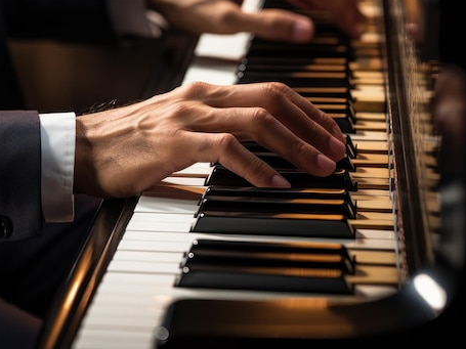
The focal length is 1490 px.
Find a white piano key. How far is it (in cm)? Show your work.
Position in the image: (223, 46)
Edges: (196, 47), (248, 45)
Size in the image = √((248 − 196)² + (47 − 45)²) = 52 px
Physical size ≈ 4.4 cm
Distance = focal length × physical size ÷ size in the image = 1490 × 4.4 ÷ 52 = 126.1 cm
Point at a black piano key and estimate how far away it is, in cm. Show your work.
Position in the image: (266, 266)
Edges: (182, 264), (352, 268)
Size in the image = √((352 − 182)² + (268 − 264)²) = 170 px
Physical size ≈ 9.8 cm
Distance = focal length × physical size ÷ size in the image = 1490 × 9.8 ÷ 170 = 85.9 cm
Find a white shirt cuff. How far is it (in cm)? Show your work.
Position in the image: (57, 165)
Edges: (57, 113), (57, 221)
Size in the image = 221 − 113 = 108 px
Physical size ≈ 7.1 cm
Distance = focal length × physical size ÷ size in the image = 1490 × 7.1 ÷ 108 = 98.0 cm
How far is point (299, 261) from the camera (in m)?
0.858
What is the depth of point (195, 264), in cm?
85.9
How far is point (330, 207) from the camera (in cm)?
92.4
